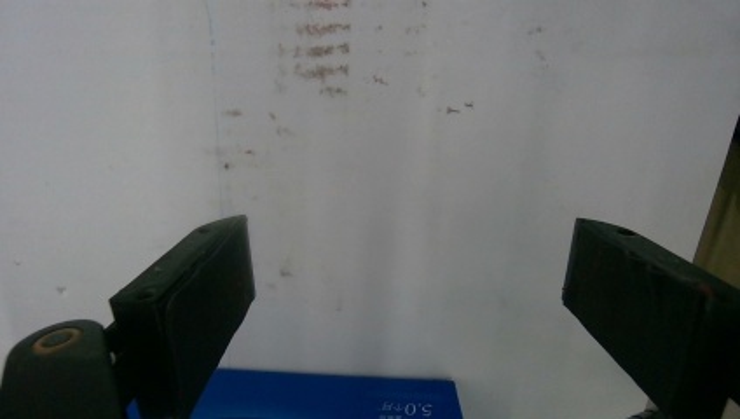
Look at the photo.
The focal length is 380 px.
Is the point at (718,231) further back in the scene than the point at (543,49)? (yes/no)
Yes
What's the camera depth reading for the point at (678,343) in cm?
The z-distance from the camera to the point at (678,343) is 6.3 cm.
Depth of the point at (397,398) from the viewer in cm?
As far as I can tell, the point at (397,398) is 24.6 cm from the camera.
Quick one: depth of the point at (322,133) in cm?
Measured from the camera, the point at (322,133) is 22.3 cm away.
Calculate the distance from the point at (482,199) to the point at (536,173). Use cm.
Taking depth into account, the point at (482,199) and the point at (536,173) are 3.5 cm apart.
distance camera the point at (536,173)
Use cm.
The camera sees the point at (536,173) at a depth of 22.5 cm.
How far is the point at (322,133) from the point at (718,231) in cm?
Measured point to point, the point at (322,133) and the point at (718,231) are 26.1 cm apart.
